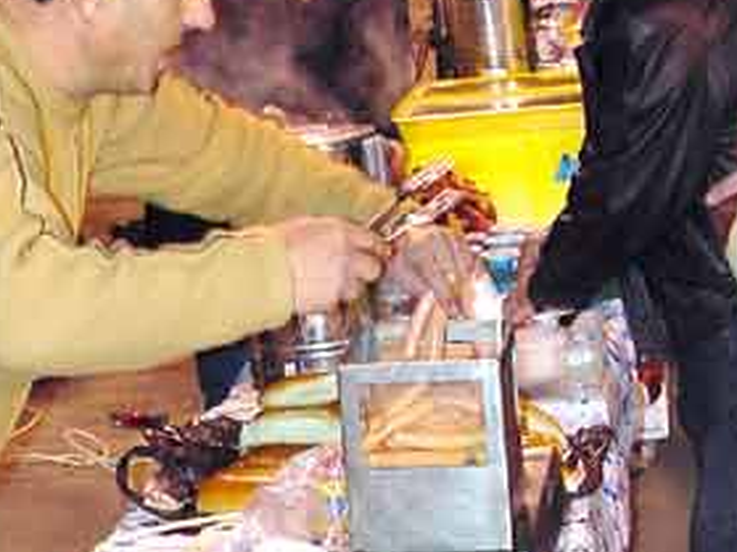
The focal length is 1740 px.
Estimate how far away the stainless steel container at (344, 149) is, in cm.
430.5
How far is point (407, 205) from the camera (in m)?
3.816
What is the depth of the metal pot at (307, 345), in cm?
335.5
